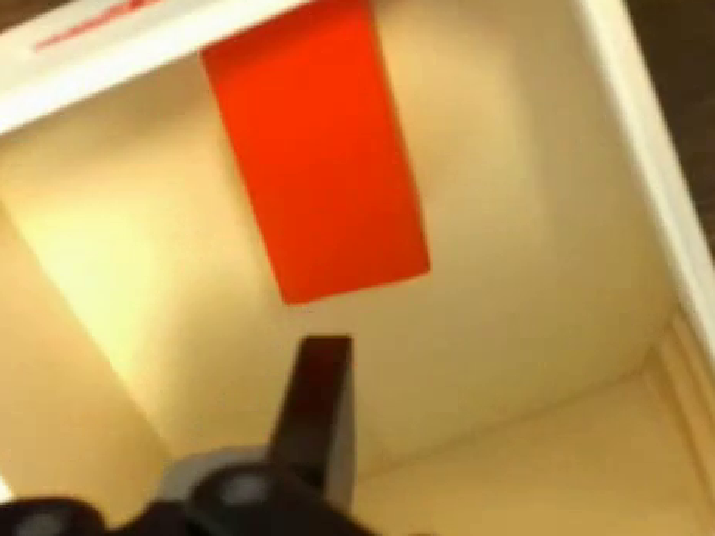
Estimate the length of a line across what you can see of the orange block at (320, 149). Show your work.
Actual size ≈ 3.2 cm
Edges: (240, 173), (399, 127)
Apparent size = √((399 − 240)² + (173 − 127)²) = 166 px
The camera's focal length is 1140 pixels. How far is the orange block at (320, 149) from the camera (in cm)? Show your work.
Distance from the camera = focal length × actual size / apparent size = 1140 × 3.2 / 166 = 22.0 cm
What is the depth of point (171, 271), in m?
0.25
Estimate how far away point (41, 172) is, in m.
0.23
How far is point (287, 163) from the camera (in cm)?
21.8
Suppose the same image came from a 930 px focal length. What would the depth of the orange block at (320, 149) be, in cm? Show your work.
Distance from the camera = focal length × actual size / apparent size = 930 × 3.2 / 166 = 17.9 cm
